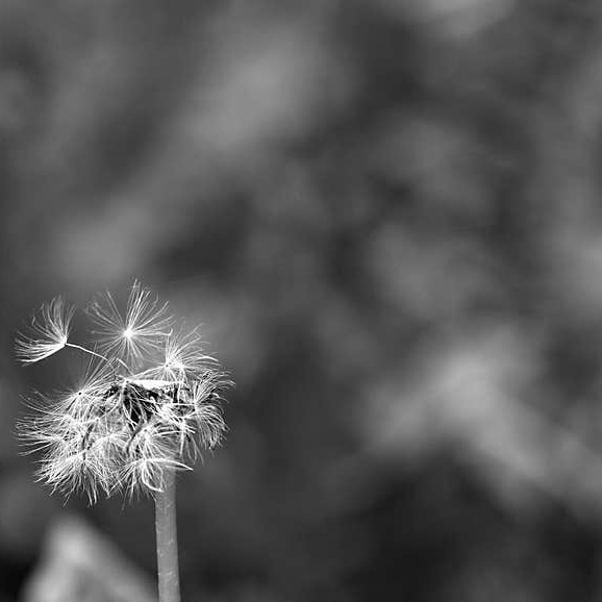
What does the dandelion seed at (130, 324) measure across?
1.5 centimetres or so.

What's the depth to the dandelion seed at (130, 324)?
It's roughly 29.2 centimetres from the lens.

Using depth, how far is the dandelion seed at (130, 324) from the dandelion at (125, 410)?
Looks like 6.5 centimetres.

